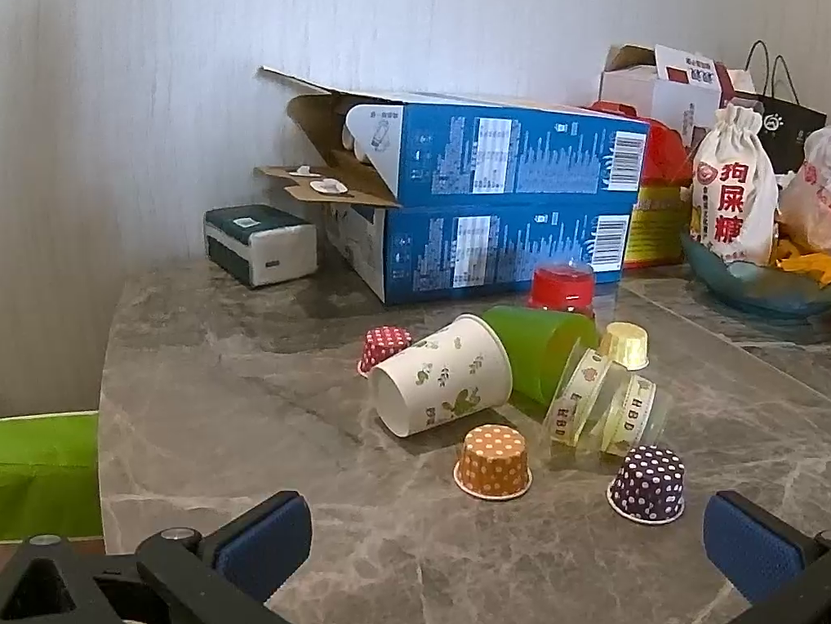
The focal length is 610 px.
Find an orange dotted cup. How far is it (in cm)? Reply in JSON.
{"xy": [495, 454], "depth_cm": 36.8}
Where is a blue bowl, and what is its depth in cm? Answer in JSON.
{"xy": [753, 288], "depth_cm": 66.3}
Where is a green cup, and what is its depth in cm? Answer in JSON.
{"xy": [539, 340], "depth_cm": 44.2}
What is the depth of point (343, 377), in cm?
49.0
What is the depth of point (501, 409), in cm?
47.1
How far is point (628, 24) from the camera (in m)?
0.93
